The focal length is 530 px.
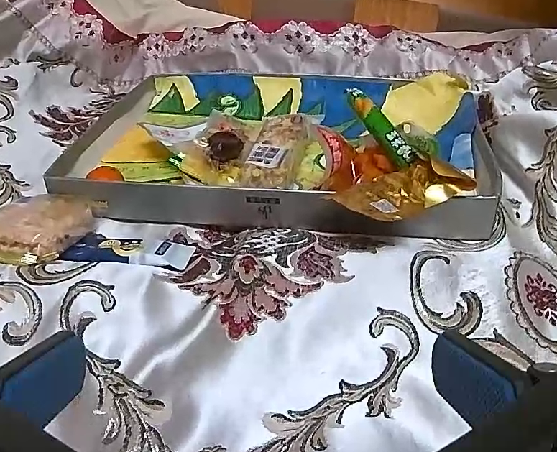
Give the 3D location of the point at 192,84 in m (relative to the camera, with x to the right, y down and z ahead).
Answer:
(-0.097, -0.160, 0.591)

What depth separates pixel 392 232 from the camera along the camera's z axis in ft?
1.184

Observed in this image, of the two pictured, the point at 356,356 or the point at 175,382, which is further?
the point at 356,356

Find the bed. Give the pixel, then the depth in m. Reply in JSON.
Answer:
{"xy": [323, 308], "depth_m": 0.303}

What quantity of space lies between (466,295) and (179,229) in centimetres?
21.0

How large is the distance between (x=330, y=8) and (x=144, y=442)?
62.2 cm

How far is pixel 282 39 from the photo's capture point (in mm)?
616

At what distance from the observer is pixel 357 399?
255 mm

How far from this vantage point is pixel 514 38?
2.005 feet

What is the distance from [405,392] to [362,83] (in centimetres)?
38.2

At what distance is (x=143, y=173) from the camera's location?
0.462 m

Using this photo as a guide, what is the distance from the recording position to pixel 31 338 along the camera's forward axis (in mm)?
265

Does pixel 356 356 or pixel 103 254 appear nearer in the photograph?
pixel 356 356

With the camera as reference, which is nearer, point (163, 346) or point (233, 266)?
point (163, 346)

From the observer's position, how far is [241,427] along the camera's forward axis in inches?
9.28

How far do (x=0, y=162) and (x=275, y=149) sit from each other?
26.1 cm

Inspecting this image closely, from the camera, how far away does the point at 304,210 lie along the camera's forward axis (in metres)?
0.368

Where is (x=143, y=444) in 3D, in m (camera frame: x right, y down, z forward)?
(-0.059, 0.098, 0.221)
